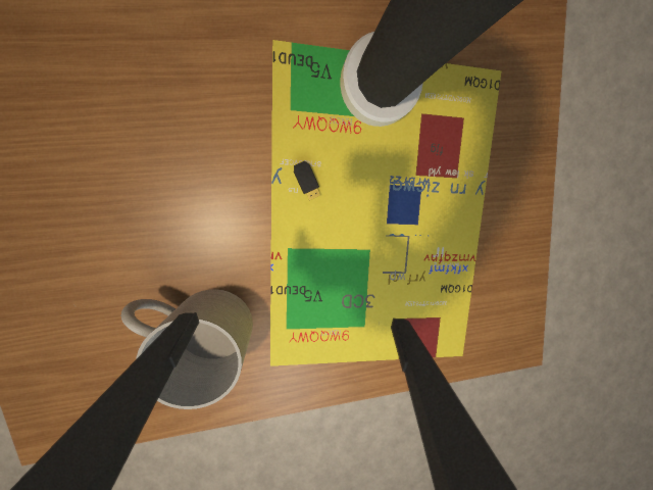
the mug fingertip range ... 255 mm.
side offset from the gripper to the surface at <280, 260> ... Left 42 mm.
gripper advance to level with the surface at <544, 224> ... 237 mm.
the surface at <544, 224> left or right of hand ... Right.
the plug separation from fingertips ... 204 mm.
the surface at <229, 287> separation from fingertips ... 218 mm.
